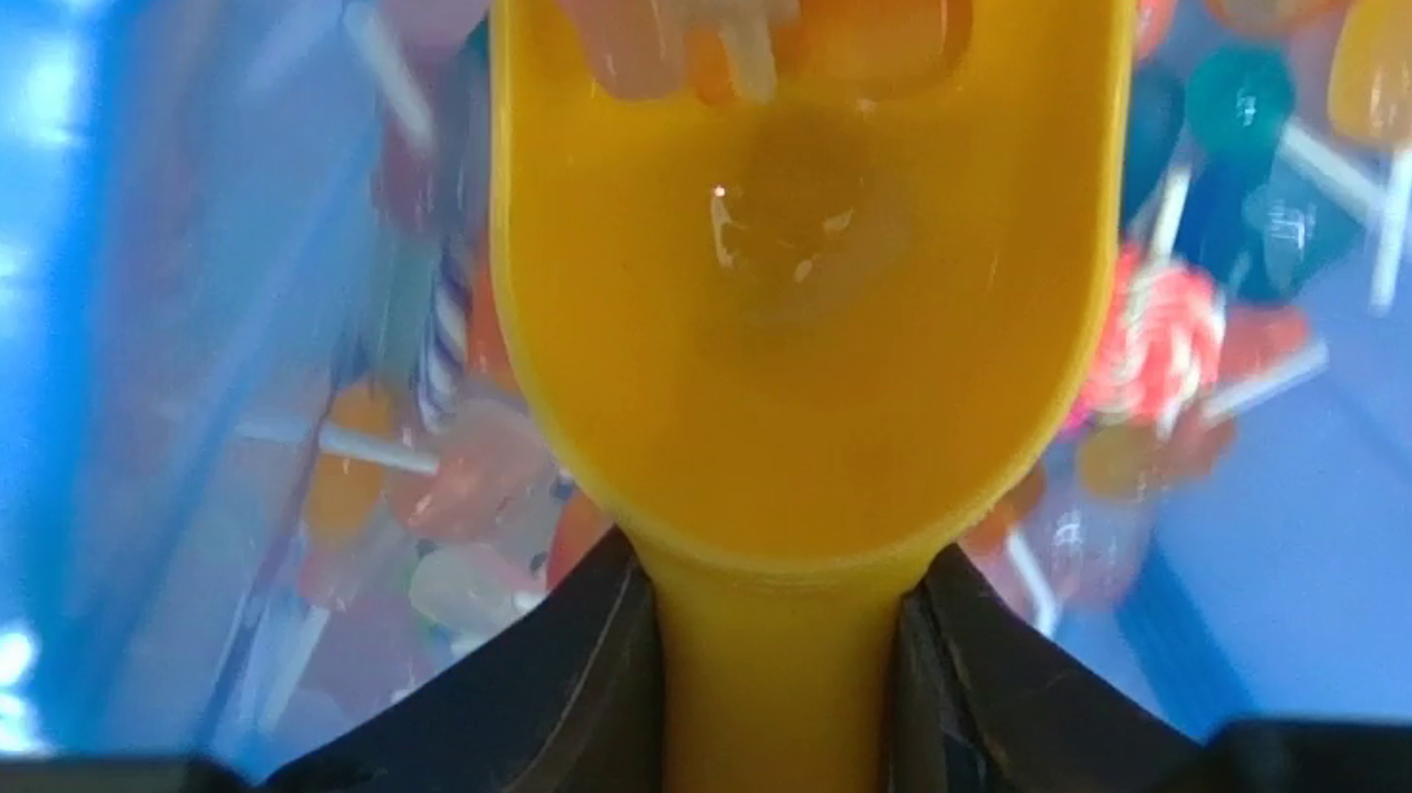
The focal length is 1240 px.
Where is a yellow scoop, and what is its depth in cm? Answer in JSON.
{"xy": [809, 269], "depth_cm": 13.5}
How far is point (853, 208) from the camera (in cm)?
13.4
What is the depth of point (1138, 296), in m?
0.164
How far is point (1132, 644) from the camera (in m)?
0.198
